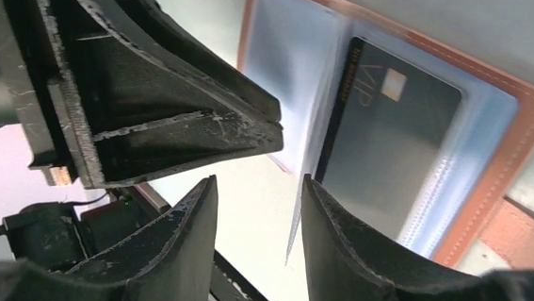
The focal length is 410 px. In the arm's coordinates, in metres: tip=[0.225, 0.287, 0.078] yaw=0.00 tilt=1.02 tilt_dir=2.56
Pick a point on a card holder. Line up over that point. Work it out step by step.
Card holder: pixel (321, 20)
Going straight down, the gripper lands at: (361, 149)
Error right in the image ≈ -0.032 m
Error up in the image ≈ 0.052 m
Image right, in the arm's axes = (cos(yaw), sin(yaw)) = (cos(0.00), sin(0.00)) = (1.000, 0.000)
Image up, in the arm's axes = (-sin(yaw), cos(yaw)) = (0.000, 1.000)
Move = error right × image right + error up × image up = -0.032 × (1.000, 0.000) + 0.052 × (0.000, 1.000) = (-0.032, 0.052) m
New position = tip + move = (0.225, 0.287) + (-0.032, 0.052) = (0.193, 0.339) m
Length of the move = √((-0.032)² + 0.052²) = 0.061 m
Lined up before the move (within 0.02 m)? 0.061 ≥ 0.02, so no
